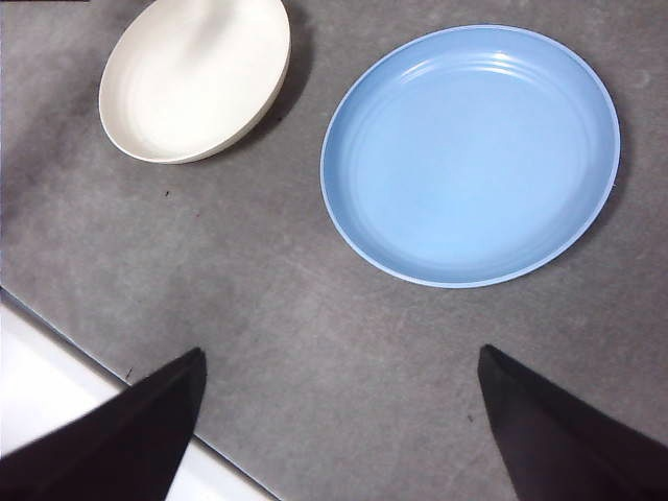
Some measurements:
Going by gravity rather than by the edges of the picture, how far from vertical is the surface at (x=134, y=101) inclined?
65°
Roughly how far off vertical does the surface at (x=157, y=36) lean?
56°
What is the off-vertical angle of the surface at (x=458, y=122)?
88°
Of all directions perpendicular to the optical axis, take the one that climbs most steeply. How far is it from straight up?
64°
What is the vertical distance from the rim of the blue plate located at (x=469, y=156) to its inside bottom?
2.1 cm
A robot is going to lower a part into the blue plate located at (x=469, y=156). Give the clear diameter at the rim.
18.1 cm
